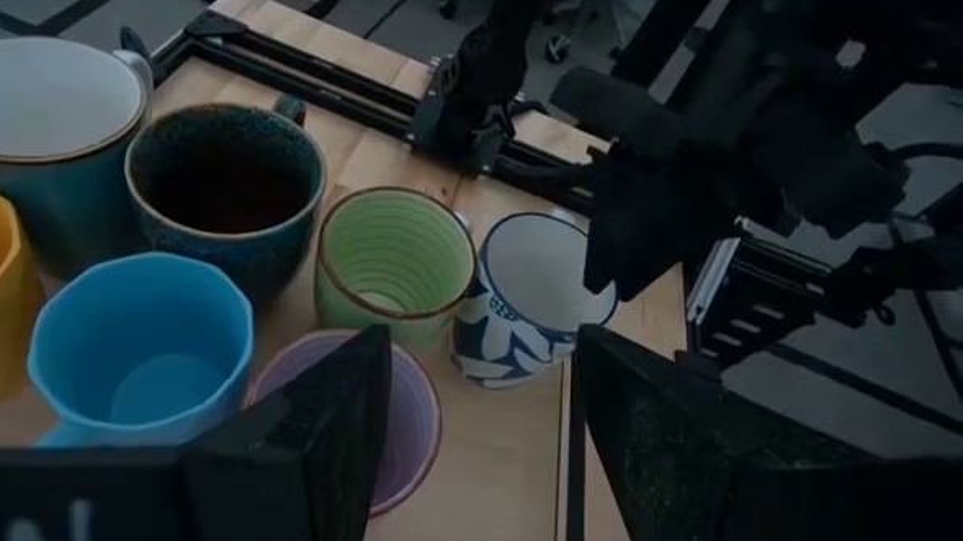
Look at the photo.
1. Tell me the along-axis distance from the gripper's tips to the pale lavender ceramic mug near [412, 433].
11.8cm
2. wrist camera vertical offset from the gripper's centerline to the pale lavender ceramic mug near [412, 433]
11.3cm down
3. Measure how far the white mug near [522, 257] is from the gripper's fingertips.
22.3cm
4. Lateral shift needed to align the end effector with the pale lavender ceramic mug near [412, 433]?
2.6cm left
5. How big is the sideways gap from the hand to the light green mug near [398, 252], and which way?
4.0cm left
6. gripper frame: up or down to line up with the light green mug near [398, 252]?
down
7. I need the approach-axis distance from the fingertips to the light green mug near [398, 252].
22.0cm
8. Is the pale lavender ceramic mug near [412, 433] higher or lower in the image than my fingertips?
lower
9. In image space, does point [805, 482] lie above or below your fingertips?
below
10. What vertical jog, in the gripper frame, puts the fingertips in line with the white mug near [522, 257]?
5.5cm down
